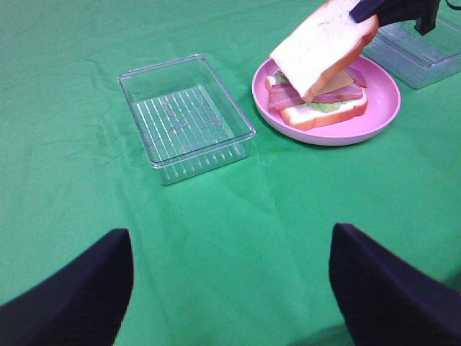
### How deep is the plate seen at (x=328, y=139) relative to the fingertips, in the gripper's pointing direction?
0.335 m

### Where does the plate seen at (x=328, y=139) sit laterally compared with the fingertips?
0.133 m right

